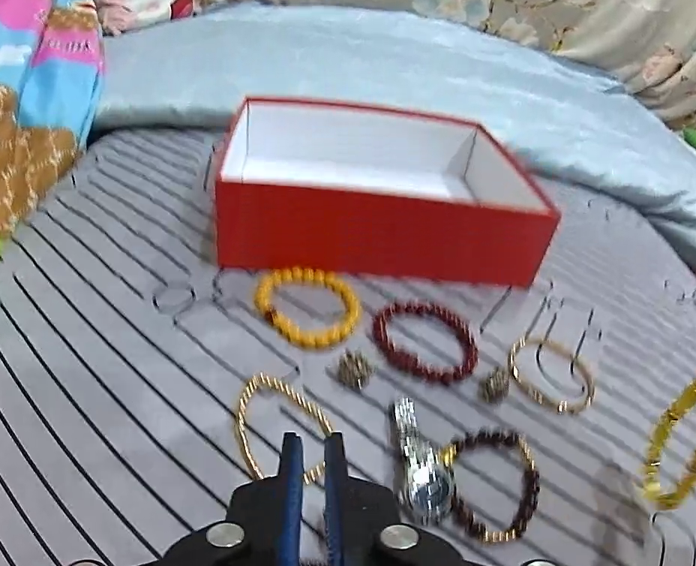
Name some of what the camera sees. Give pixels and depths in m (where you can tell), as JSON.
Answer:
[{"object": "gold chain", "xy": [275, 424]}, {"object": "red bracelet", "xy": [425, 341]}, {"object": "watch", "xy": [421, 465], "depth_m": 0.192}, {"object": "gold bangle", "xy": [550, 371]}, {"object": "open red box", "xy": [380, 214], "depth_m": 0.277}, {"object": "orange bracelet", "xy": [309, 308]}]

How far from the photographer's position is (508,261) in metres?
0.31

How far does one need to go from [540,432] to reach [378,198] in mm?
163

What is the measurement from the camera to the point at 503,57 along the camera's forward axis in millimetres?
995

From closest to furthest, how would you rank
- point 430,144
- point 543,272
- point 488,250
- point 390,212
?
point 390,212 < point 488,250 < point 543,272 < point 430,144

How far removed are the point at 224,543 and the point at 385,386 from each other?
178 millimetres

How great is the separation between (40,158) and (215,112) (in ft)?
0.62

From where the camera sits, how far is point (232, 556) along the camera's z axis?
0.220 feet

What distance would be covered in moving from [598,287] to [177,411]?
0.33 meters

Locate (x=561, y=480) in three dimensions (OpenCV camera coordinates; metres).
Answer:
(0.115, 0.100, 0.209)

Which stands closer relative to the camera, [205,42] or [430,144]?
[430,144]

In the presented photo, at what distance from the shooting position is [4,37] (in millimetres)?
390

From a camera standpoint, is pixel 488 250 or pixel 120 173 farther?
pixel 120 173

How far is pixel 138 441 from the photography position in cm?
19.0

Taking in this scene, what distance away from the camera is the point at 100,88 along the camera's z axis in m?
0.46

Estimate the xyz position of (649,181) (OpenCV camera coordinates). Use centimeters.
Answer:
(42.0, -15.0, 53.3)

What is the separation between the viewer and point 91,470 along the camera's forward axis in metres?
0.17

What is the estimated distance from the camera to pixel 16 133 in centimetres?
38.3
